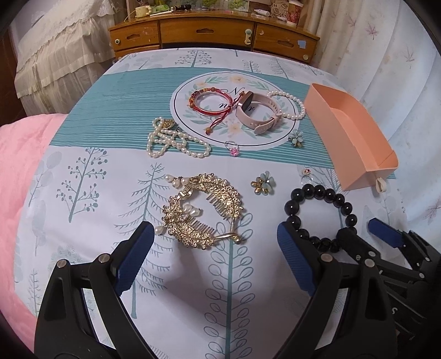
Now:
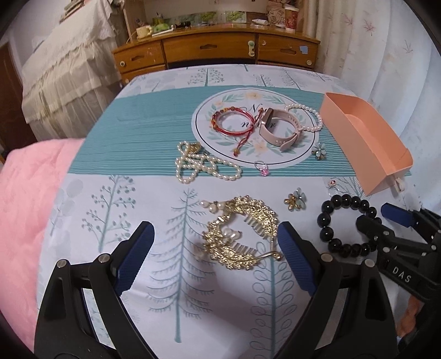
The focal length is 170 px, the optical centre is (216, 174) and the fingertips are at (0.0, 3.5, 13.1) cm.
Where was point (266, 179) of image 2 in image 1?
[235, 159]
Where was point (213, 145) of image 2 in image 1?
[187, 122]
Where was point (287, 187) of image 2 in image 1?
[255, 169]
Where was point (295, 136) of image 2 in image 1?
[272, 120]
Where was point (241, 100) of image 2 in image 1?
[224, 82]
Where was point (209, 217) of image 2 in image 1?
[172, 192]
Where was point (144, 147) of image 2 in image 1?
[121, 121]
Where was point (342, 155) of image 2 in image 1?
[322, 146]
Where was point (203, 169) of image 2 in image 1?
[173, 144]
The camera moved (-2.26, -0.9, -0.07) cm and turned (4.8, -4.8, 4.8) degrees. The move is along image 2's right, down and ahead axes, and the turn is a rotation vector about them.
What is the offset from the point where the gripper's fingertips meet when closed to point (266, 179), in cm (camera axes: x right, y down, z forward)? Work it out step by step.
Same point in image 1: (235, 159)
Lens distortion: too large to triangulate
Estimated depth ≈ 20.0 cm
Right of the camera ≈ 6.2 cm
Down from the camera ≈ 0.6 cm
From the fingertips = (right, down, depth) - fingertips = (6.2, 0.6, 20.0) - (0.0, 3.5, 13.1) = (6.2, -2.9, 6.9) cm
Is that point where the fingertips would close? no
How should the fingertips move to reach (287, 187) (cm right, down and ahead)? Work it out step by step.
Same point in image 1: (255, 169)
Lens distortion: too large to triangulate
Estimated depth ≈ 19.1 cm
Right of the camera ≈ 8.5 cm
Down from the camera ≈ 1.5 cm
From the fingertips = (right, down, depth) - fingertips = (8.5, 1.5, 19.1) - (0.0, 3.5, 13.1) = (8.5, -2.0, 6.0) cm
Is that point where the fingertips would close? no
